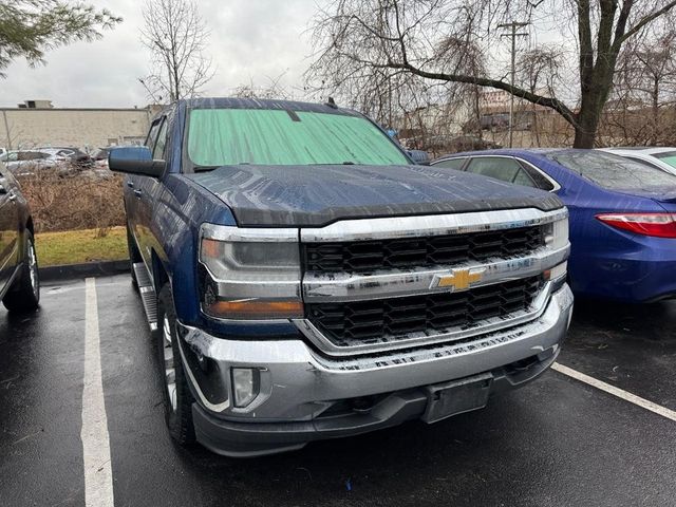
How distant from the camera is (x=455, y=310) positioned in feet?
7.64

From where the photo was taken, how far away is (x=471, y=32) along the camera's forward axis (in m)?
10.3

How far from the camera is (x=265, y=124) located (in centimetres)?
368

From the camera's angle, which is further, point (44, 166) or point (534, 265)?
point (44, 166)

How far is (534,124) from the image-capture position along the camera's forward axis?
42.0ft

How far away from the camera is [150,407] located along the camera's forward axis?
3.29 m

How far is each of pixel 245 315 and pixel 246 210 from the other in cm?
41

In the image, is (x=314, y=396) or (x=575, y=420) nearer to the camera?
(x=314, y=396)

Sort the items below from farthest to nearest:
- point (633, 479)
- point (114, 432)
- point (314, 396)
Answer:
point (114, 432) > point (633, 479) > point (314, 396)

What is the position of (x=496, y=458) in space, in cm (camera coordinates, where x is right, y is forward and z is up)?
(84, 270, -109)

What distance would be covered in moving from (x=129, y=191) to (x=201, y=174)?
2.46m

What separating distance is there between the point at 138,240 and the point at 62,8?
804cm

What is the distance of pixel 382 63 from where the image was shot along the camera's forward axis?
11203mm

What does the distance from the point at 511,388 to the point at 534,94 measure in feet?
33.3

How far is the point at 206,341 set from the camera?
2.05m

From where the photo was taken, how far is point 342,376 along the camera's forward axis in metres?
2.00

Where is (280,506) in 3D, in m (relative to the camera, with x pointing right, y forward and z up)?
(-0.27, 2.35, -1.16)

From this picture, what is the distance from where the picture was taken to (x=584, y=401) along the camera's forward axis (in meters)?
3.30

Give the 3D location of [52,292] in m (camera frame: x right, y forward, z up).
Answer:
(-3.52, 6.28, -0.47)

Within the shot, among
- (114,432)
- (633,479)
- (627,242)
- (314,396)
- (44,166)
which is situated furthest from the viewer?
(44,166)

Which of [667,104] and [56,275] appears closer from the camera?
[56,275]

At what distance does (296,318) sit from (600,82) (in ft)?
33.3

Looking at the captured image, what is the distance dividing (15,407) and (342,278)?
266 centimetres
